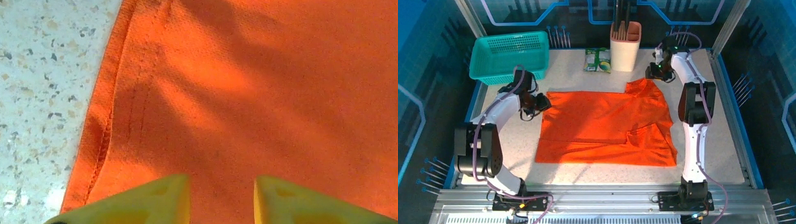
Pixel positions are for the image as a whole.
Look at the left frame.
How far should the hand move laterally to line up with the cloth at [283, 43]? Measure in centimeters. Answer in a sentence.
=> To be in line with the cloth at [283, 43], the fingertips should slide 3.4 cm right.
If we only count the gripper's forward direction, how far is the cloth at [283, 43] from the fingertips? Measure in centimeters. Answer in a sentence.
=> Projected onto the approach axis, the distance from the fingertips to the cloth at [283, 43] comes to 9.9 cm.
